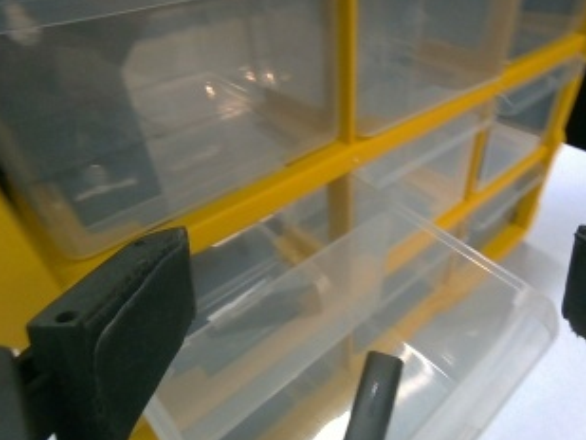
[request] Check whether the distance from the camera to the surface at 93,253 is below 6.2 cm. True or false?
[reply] False
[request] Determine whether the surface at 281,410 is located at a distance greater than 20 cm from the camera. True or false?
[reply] True
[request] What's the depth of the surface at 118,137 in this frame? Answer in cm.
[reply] 12.4 cm
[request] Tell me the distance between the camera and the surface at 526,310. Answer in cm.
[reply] 13.0 cm
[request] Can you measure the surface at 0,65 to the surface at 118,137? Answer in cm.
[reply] 3.1 cm
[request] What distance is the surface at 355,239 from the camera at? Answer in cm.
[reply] 17.3 cm
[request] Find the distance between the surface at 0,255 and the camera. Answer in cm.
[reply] 10.7 cm
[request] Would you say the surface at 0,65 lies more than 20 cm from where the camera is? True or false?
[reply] False
